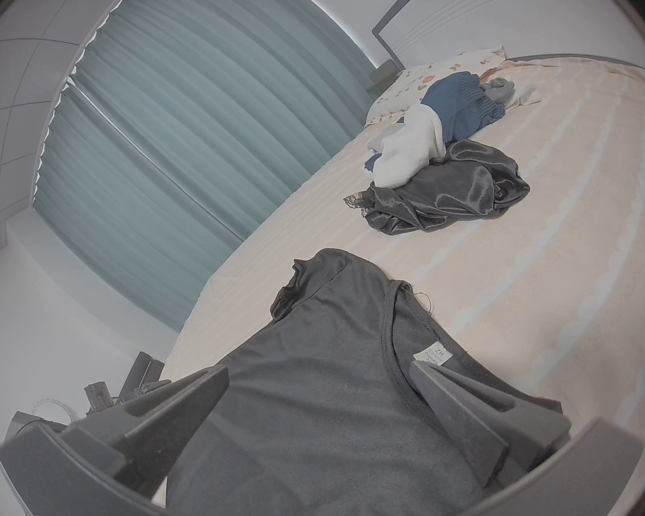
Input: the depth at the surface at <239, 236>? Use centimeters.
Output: 166.9cm
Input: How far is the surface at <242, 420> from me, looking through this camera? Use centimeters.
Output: 23.3cm
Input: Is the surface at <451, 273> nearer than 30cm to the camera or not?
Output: yep
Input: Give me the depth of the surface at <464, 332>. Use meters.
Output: 0.149m
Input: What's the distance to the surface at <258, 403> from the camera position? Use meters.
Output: 0.240m
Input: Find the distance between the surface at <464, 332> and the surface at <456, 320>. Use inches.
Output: 0.6in
